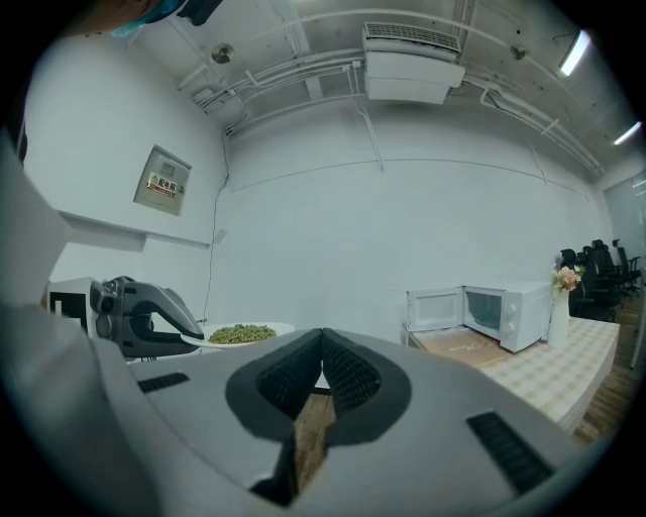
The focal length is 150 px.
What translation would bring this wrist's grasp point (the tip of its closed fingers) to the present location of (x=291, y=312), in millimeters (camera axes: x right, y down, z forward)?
(-269, 435, 1157)

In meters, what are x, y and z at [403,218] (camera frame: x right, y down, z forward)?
(0.657, -0.308, 1.151)

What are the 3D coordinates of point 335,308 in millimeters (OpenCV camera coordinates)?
(101, 422, 1193)

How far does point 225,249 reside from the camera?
1.481m

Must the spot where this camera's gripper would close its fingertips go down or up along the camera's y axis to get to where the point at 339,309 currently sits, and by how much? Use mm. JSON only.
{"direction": "down", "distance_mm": 376}

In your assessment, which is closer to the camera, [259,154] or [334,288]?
[334,288]

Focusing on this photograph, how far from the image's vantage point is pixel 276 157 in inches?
57.33

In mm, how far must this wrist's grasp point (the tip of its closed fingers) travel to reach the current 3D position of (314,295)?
1165

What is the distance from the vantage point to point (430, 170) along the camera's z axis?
3.698 ft

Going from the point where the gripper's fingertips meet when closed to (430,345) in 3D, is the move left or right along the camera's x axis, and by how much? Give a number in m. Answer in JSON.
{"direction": "right", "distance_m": 0.524}

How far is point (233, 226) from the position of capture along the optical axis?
1.487 metres

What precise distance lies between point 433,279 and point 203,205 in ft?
7.398

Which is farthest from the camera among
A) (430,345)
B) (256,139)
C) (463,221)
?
(256,139)

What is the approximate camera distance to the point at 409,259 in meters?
1.115

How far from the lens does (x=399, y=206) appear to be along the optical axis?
1.166m

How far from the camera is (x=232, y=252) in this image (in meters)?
1.454

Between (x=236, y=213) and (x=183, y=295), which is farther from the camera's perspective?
(x=236, y=213)

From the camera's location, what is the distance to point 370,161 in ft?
4.091

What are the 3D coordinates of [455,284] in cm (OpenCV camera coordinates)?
(108.9, 23.1, 101.3)

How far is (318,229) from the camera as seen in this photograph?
4.219 feet

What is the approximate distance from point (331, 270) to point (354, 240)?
30.3 cm

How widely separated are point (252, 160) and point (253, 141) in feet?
0.996

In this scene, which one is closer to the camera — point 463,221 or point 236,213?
point 463,221

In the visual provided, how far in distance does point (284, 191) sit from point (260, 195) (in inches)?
10.50

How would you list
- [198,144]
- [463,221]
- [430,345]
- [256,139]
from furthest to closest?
[256,139] → [198,144] → [463,221] → [430,345]

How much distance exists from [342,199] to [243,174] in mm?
1208

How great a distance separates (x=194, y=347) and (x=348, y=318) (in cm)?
115.9
